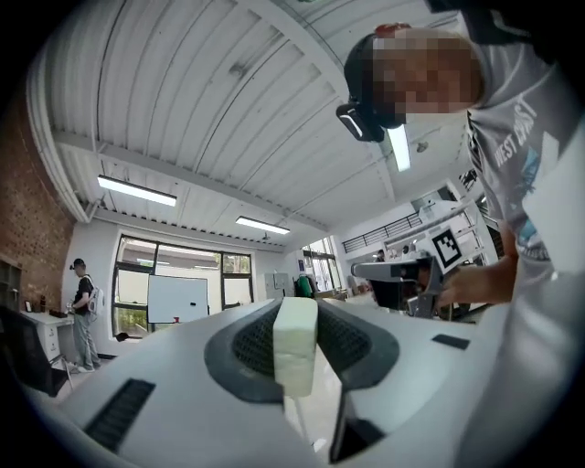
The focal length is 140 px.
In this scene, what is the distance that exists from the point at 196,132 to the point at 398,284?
6.537 ft

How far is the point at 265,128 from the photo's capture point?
1302 mm

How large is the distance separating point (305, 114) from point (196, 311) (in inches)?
144.26

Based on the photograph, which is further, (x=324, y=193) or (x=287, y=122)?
(x=324, y=193)

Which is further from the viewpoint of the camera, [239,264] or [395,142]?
[239,264]

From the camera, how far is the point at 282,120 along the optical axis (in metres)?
1.245

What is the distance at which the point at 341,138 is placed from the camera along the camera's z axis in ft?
5.027

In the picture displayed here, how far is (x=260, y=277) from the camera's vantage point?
3.736 metres

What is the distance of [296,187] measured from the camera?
91.37 inches

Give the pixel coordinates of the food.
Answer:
(295, 352)

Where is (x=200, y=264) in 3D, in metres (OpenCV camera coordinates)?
(-2.495, 0.819, 3.193)

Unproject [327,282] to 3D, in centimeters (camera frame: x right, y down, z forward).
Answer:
(172.6, 261.5, 698.7)

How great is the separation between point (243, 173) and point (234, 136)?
56.9 centimetres

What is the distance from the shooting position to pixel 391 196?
2634 mm

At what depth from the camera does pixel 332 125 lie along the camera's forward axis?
53.50 inches

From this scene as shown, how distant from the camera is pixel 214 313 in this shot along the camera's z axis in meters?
2.926

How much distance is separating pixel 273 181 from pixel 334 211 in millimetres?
1796

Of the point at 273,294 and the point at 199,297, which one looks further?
the point at 273,294
